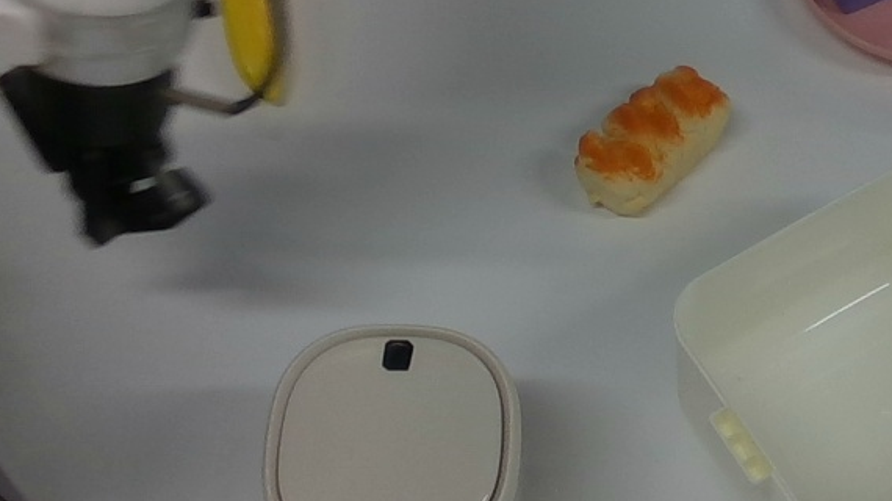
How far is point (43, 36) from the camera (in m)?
0.608
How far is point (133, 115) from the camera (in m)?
0.671
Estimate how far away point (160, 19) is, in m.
0.617
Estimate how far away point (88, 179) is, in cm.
73.0
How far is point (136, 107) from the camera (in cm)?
66.9
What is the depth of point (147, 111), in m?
0.678
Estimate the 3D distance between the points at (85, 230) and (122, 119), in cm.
14.6
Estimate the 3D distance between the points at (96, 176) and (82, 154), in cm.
1.4
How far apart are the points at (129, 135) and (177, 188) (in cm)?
4.8
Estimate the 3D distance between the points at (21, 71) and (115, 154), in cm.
6.7
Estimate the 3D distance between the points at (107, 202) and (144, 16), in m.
0.177
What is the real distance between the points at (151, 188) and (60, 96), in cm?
8.3
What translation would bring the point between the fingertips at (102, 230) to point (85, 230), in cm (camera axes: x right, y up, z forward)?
-0.5, 0.0, -1.3
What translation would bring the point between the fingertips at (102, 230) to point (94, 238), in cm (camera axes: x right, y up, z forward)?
0.1, -0.5, -1.4
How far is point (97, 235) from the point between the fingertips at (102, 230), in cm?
1.6
